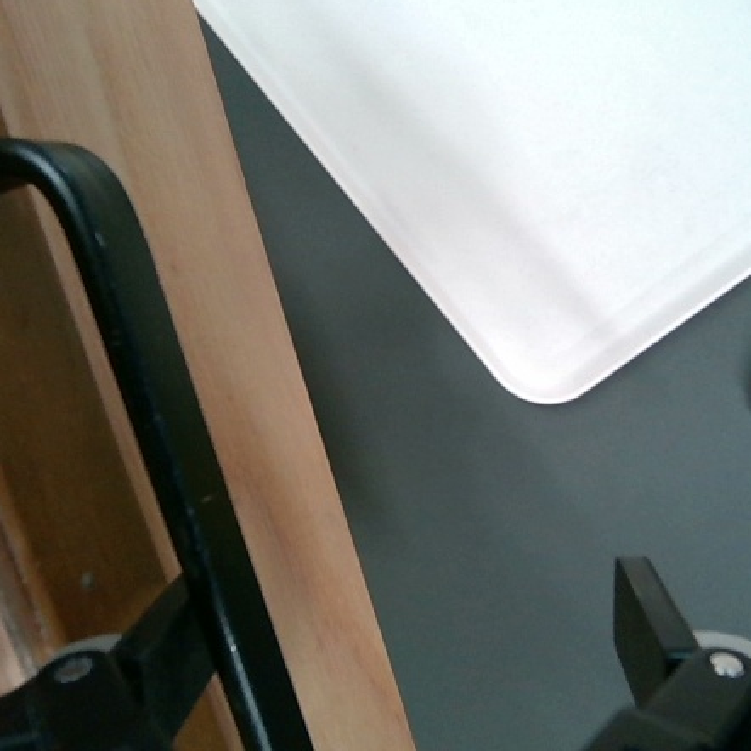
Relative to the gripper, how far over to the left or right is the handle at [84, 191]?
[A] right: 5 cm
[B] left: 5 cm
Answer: [B] left: 5 cm
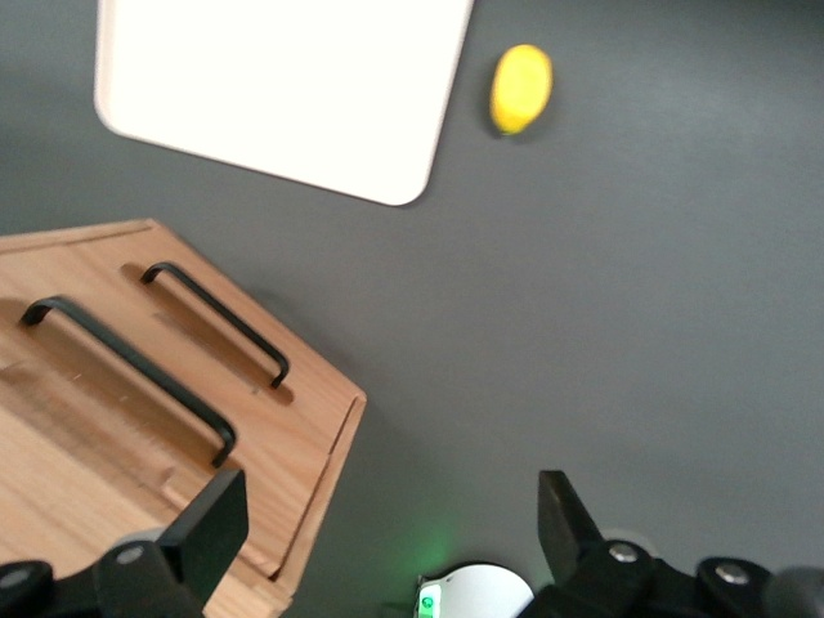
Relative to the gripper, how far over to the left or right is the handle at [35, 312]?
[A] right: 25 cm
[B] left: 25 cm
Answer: [B] left: 25 cm
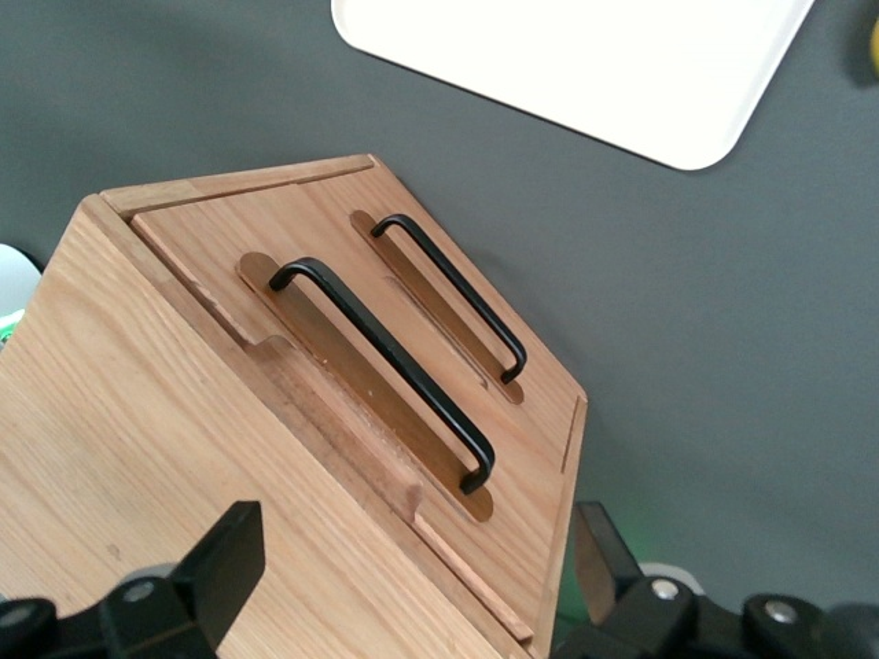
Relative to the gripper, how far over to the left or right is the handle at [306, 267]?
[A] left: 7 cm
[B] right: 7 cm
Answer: [A] left: 7 cm
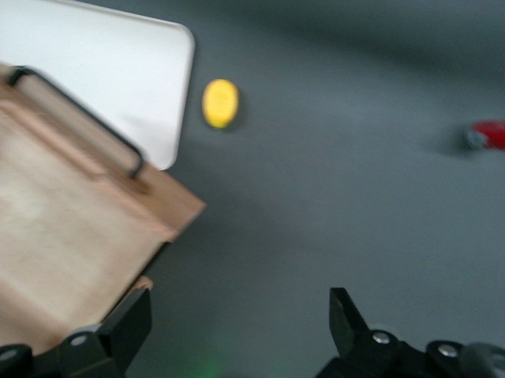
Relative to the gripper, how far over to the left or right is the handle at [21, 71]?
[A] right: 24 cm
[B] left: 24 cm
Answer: [B] left: 24 cm
